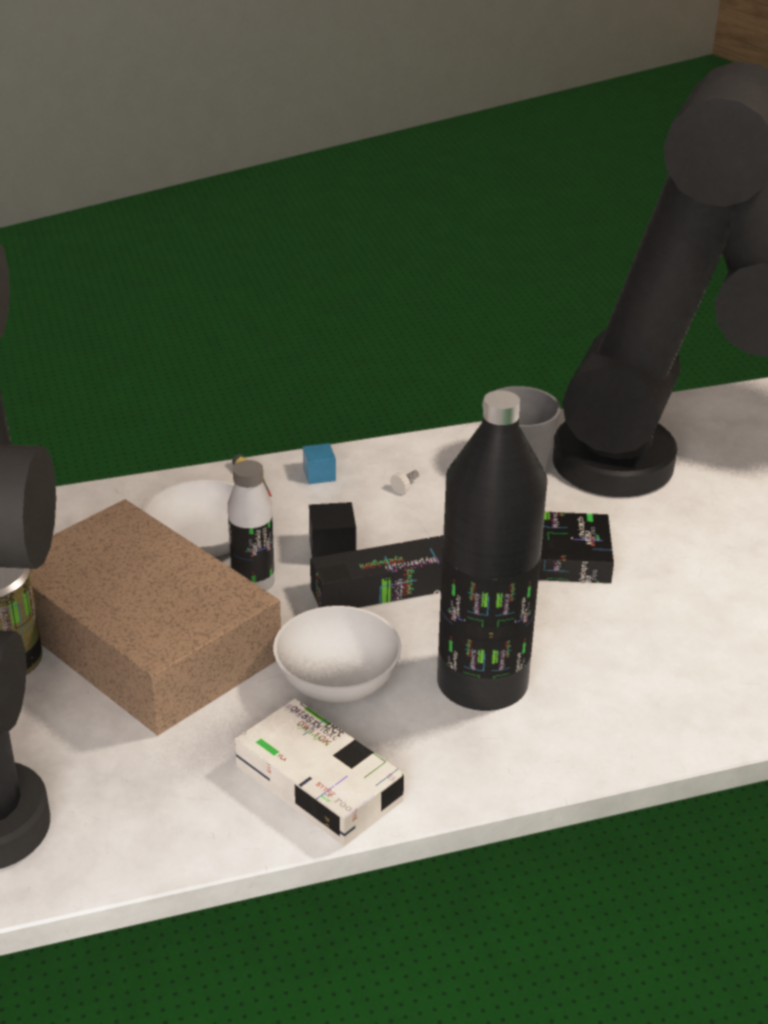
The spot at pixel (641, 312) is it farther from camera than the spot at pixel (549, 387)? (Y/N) N
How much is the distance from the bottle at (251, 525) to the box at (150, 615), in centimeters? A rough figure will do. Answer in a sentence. They're about 15 cm apart.
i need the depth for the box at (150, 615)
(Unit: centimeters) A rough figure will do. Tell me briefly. Around 136 cm.
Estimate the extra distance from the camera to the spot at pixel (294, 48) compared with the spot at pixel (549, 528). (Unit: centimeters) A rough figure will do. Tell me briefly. Around 244 cm deeper.
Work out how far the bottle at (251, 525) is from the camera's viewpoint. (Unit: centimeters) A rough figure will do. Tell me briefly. 146 cm, roughly.
